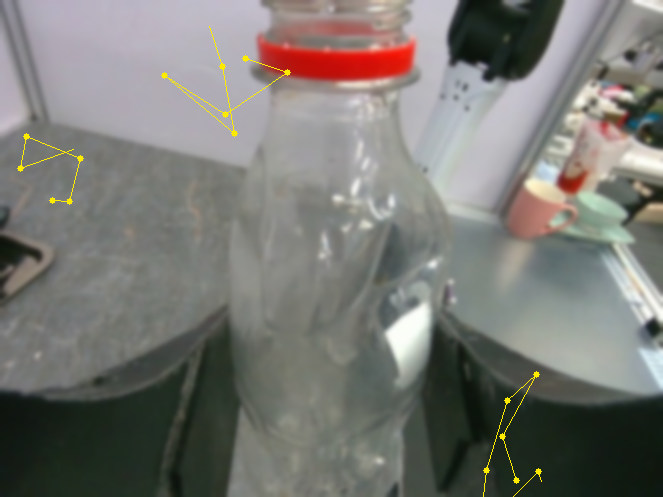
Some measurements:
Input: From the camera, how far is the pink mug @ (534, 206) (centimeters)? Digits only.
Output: 78.9
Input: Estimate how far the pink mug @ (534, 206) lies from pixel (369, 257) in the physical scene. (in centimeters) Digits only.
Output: 80.2
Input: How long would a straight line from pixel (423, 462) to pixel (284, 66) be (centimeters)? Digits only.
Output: 46.5
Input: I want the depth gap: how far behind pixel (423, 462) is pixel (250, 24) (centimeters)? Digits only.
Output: 27.2
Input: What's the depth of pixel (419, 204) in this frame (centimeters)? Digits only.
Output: 9.1
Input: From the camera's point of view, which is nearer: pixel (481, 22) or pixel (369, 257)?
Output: pixel (369, 257)
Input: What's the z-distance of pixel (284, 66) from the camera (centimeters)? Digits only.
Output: 7.6
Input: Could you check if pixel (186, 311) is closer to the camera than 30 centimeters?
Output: no
